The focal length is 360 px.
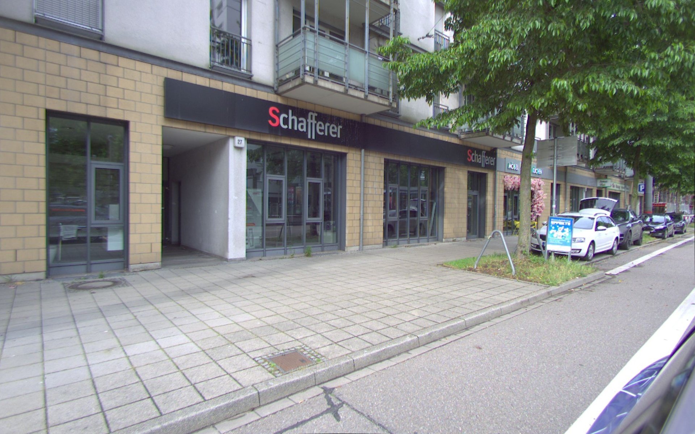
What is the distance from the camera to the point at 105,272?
283 inches

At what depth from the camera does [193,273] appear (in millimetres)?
7221

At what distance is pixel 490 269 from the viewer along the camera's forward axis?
8.52 meters

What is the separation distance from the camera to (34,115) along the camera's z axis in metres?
6.30

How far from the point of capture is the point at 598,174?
27.5 meters

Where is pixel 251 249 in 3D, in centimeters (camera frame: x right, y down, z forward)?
(-241, 92, 944)

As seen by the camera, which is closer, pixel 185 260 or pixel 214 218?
pixel 185 260

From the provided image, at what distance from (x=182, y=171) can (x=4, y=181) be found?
552 centimetres

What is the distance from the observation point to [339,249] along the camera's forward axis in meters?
11.3

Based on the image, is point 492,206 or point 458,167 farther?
point 492,206

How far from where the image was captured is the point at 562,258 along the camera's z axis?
997 cm

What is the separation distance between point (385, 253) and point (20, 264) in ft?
27.1

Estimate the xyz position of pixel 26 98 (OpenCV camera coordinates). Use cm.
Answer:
(-547, -191, 622)

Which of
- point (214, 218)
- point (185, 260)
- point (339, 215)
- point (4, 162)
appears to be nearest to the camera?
point (4, 162)

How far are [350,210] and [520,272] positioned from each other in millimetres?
5090

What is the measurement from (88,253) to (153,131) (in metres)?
2.69

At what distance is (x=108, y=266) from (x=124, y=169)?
1.95 metres

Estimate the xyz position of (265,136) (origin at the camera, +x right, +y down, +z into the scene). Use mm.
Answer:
(-1997, -1877, 9214)

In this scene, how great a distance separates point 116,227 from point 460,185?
490 inches

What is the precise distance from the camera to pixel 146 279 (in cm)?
663

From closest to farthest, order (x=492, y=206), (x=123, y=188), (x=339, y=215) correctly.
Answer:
(x=123, y=188) < (x=339, y=215) < (x=492, y=206)

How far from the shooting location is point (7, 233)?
20.2 feet

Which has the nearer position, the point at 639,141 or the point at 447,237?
the point at 447,237
